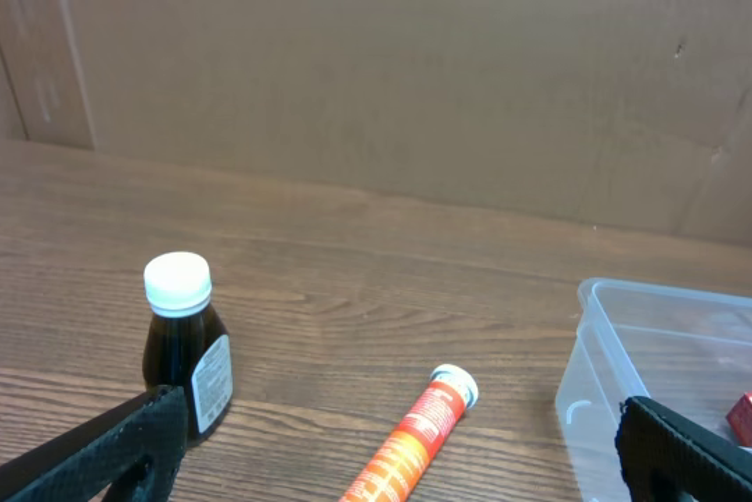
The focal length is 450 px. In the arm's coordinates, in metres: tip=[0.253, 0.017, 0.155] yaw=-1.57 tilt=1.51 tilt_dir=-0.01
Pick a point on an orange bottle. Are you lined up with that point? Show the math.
Orange bottle: at (386, 481)
Going straight down, the gripper lands: below the image
Gap right in the image ≈ 0.013 m
Gap up in the image ≈ 0.073 m
Image right, in the arm's axes = (cos(yaw), sin(yaw)) = (cos(-1.57), sin(-1.57)) = (0.001, -1.000)
Image up, in the arm's axes = (-sin(yaw), cos(yaw)) = (1.000, 0.001)
Move = gap right * image right + gap up * image up = 0.013 * (0.001, -1.000) + 0.073 * (1.000, 0.001) = (0.073, -0.013) m
New position = tip + move = (0.253, 0.017) + (0.073, -0.013) = (0.326, 0.004) m
Length of the move = sqrt(0.073^2 + (-0.013)^2) = 0.074 m
Lined up (within 0.02 m)? 0.074 >= 0.02, so no
